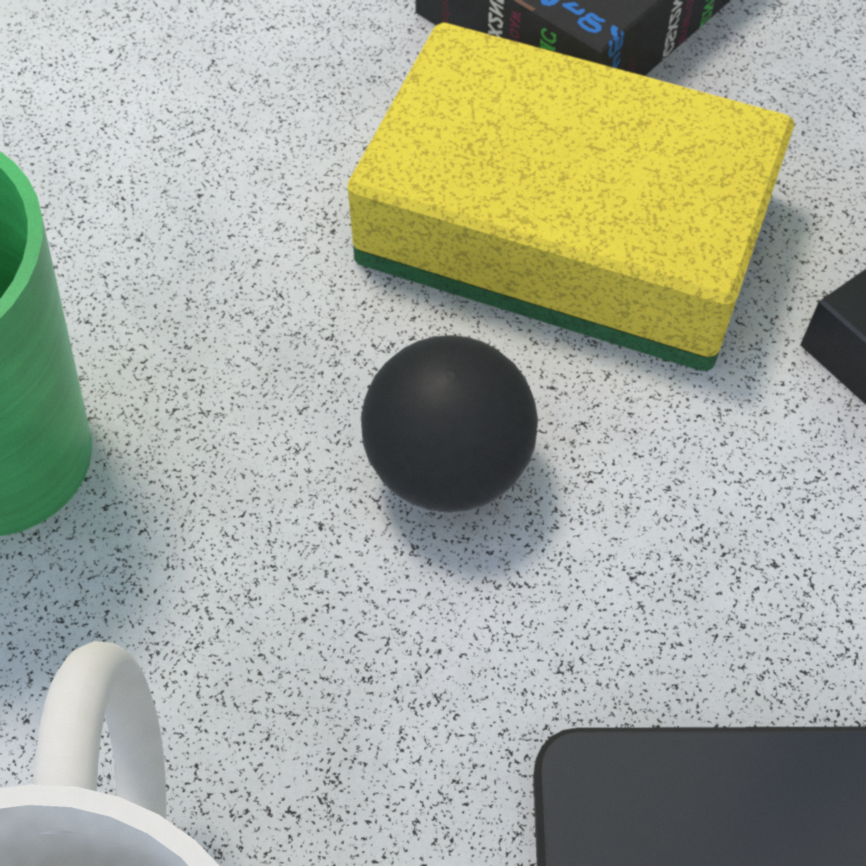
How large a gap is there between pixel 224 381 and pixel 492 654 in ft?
0.341

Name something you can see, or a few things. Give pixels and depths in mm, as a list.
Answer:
- ball (449,423): 288 mm

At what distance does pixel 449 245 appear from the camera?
337 mm

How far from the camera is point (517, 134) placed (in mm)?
342

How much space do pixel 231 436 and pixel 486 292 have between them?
7.9 cm

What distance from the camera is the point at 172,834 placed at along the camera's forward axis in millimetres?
185

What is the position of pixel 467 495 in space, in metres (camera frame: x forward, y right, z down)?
(0.296, 0.008, 0.015)

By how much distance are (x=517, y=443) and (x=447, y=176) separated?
8.1 centimetres

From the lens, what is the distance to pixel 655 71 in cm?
40.0

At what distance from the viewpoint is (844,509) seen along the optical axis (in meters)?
0.321

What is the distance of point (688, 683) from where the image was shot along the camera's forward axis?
298 millimetres

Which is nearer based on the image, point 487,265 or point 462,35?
point 487,265

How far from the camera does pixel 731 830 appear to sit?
10.74 inches

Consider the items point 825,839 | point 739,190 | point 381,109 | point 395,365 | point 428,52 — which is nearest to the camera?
point 825,839

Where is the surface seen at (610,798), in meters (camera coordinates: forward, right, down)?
(0.276, 0.038, 0.079)

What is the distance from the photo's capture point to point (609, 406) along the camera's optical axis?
0.337 metres

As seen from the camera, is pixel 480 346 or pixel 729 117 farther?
pixel 729 117

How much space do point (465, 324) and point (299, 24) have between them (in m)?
0.129
